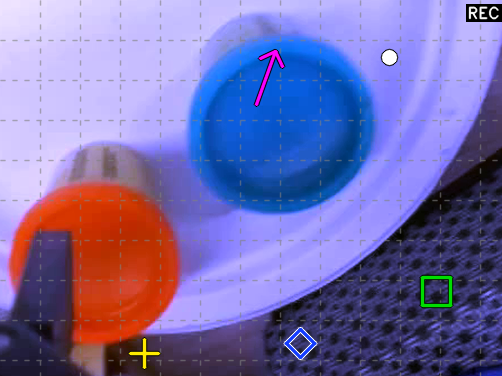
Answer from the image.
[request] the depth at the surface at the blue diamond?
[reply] Maybe 0.28 m.
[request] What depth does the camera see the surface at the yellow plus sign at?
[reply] The surface at the yellow plus sign sits about 0.32 m away.
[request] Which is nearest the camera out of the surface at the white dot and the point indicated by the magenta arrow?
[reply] The point indicated by the magenta arrow, by the look of it.
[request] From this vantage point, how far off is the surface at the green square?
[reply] I'd estimate 0.26 m.
